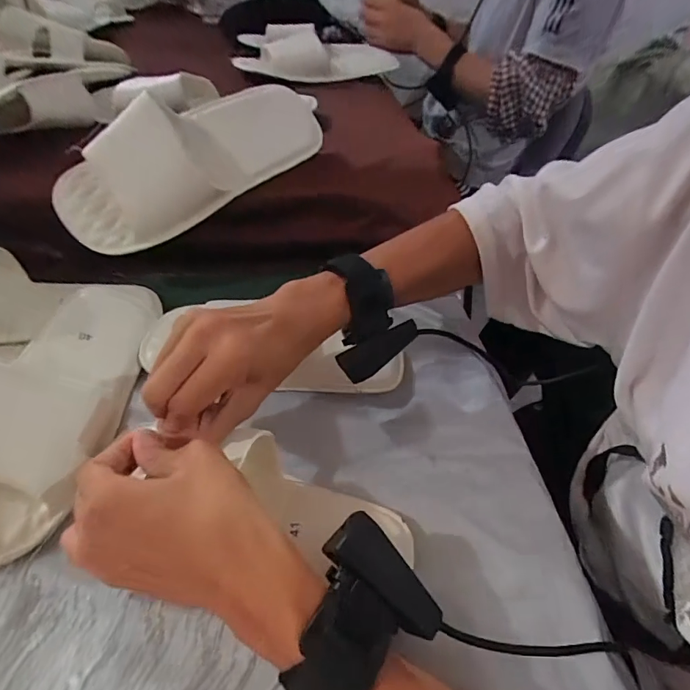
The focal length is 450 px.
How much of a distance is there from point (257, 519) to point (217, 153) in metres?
0.367

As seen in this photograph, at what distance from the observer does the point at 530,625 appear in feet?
0.901

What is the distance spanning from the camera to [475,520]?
1.071 ft

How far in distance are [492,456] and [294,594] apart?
218 millimetres

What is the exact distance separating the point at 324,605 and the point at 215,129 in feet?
1.407

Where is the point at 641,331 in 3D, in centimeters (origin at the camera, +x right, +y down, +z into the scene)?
(19.3, -0.9, 28.9)

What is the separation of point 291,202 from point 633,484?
44.2cm

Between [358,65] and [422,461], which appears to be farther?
[358,65]

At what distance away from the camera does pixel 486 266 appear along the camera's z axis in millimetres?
393

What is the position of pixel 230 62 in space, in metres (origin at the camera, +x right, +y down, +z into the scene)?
(-0.184, -0.457, 0.720)

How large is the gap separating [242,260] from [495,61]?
0.725 m

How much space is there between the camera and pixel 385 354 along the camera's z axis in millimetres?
371

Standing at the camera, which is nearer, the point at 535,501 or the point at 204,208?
the point at 535,501

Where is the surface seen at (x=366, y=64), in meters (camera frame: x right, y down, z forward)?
(0.040, -0.518, 0.822)

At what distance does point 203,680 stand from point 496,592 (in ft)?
0.599

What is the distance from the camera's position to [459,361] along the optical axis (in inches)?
17.26

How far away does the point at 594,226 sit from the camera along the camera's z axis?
286mm

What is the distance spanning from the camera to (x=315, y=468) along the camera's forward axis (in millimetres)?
346

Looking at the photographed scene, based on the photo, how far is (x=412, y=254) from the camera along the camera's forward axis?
14.03 inches

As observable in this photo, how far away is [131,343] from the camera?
1.291 feet

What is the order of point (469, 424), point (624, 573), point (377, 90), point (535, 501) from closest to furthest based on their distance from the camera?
point (535, 501), point (469, 424), point (624, 573), point (377, 90)

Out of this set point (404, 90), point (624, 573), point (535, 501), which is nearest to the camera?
point (535, 501)

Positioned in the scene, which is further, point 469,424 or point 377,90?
point 377,90
